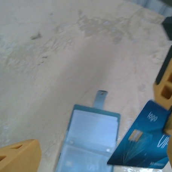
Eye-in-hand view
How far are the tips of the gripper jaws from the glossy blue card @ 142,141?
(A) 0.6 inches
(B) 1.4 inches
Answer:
(B)
